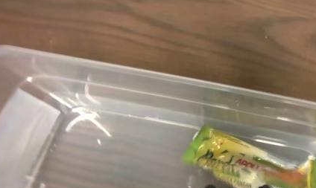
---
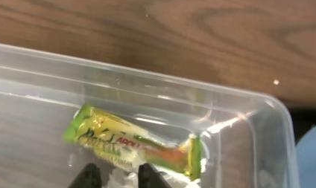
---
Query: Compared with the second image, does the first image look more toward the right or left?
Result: left
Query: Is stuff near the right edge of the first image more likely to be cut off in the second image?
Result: no
